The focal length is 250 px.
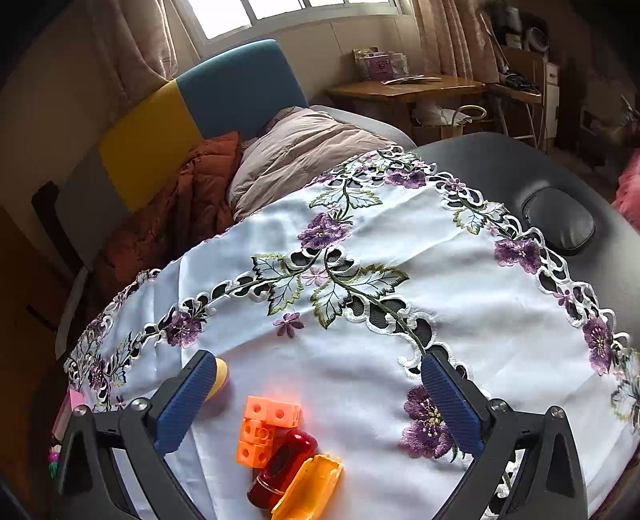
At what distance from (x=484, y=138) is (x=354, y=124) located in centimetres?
31.8

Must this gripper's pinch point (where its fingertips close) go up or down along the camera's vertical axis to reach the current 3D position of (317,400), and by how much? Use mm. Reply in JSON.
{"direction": "down", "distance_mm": 61}

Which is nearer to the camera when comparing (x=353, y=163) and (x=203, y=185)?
(x=353, y=163)

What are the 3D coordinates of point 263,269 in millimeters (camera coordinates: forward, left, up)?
(287, 65, 12)

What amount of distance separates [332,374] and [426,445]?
96mm

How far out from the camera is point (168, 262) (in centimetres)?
54.3

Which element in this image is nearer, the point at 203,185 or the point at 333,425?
the point at 333,425

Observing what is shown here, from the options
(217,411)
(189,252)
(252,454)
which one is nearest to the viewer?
(252,454)

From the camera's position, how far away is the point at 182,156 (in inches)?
26.08

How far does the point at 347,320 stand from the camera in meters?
0.219

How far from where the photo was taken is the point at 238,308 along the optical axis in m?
0.263

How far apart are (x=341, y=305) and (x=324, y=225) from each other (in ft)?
0.389

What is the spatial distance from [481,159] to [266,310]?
406 millimetres

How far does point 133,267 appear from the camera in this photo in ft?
1.617

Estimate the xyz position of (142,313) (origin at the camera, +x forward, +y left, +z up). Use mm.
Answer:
(312, 276, -52)

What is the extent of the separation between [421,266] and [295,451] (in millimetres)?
197

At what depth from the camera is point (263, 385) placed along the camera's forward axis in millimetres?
202

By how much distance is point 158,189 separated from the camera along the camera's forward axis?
0.689 meters

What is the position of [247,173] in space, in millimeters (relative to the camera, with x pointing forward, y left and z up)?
(510, 161, 244)

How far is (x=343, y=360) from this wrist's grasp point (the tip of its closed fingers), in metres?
0.077

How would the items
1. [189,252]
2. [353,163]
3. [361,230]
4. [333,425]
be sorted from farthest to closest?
[353,163]
[189,252]
[361,230]
[333,425]

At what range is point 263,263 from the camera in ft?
0.957

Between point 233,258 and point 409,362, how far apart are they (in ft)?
0.828

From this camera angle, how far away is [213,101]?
60.1 cm

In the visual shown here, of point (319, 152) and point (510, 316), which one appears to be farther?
point (319, 152)

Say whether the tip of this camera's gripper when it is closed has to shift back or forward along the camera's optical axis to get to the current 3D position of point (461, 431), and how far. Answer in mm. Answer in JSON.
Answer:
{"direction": "back", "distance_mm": 65}

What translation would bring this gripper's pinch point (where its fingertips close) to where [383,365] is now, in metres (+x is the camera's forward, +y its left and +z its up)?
(0.055, -0.051, -0.032)
